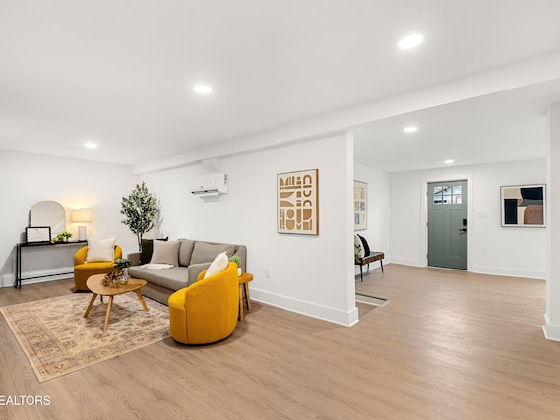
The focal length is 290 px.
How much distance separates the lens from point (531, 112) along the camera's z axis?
10.3ft

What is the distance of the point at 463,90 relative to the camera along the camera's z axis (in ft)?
7.98

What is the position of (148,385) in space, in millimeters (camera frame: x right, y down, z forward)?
(-1000, 1326, 2156)

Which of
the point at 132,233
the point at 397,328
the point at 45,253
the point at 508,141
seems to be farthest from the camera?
the point at 132,233

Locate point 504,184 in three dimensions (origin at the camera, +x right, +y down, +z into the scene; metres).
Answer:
(4.70, -0.54, 6.06)

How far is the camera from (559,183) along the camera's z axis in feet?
9.05

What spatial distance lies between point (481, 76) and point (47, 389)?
4135mm

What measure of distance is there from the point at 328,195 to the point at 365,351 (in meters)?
1.71

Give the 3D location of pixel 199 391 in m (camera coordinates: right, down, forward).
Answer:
(-0.59, 1.33, 2.08)

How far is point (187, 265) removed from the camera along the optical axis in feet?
16.0

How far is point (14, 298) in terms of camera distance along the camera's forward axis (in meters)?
4.27

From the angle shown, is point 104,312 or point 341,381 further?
point 104,312

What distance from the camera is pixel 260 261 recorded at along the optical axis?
4.20 metres

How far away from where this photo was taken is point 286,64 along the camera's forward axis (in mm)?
2223

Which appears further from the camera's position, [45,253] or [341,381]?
[45,253]

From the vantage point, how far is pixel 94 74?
2356 millimetres

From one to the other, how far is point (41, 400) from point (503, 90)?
4.09 m

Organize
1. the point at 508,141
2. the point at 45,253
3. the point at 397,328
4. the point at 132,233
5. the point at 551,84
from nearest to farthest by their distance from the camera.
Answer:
1. the point at 551,84
2. the point at 397,328
3. the point at 508,141
4. the point at 45,253
5. the point at 132,233

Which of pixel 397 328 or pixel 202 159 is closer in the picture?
pixel 397 328

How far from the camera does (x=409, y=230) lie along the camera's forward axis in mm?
7245

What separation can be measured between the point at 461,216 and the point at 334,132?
4894 millimetres

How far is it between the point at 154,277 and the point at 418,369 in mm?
3504

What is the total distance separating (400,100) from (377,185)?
452 cm
